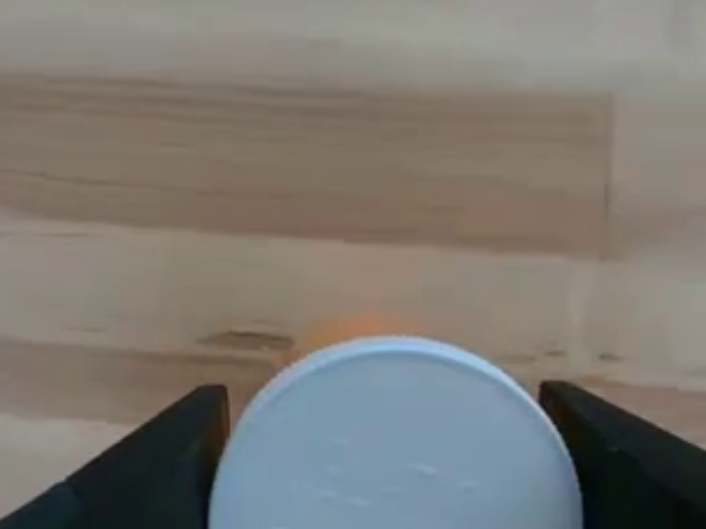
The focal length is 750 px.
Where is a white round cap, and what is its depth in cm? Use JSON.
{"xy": [395, 506], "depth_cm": 8.8}
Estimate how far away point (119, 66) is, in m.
0.168
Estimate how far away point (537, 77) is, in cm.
16.7
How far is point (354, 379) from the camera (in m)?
0.087
